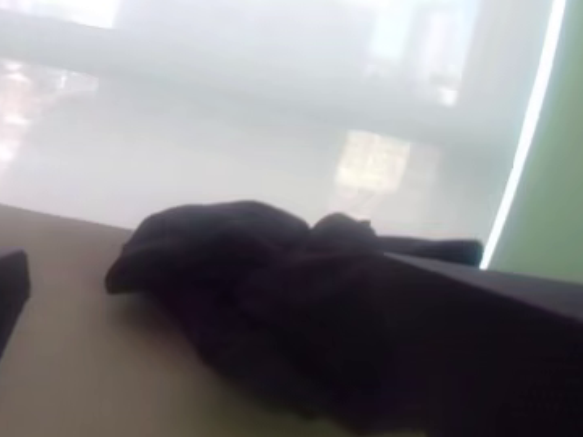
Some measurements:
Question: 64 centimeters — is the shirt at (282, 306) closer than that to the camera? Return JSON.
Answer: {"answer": true}

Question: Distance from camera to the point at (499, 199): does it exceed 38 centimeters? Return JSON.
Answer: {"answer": true}

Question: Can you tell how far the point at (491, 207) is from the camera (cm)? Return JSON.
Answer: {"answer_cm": 82}

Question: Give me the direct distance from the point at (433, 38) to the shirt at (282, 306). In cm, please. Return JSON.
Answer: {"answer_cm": 51}

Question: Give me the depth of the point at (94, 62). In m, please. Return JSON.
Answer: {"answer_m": 0.60}

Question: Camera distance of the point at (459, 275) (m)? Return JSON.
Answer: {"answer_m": 0.09}

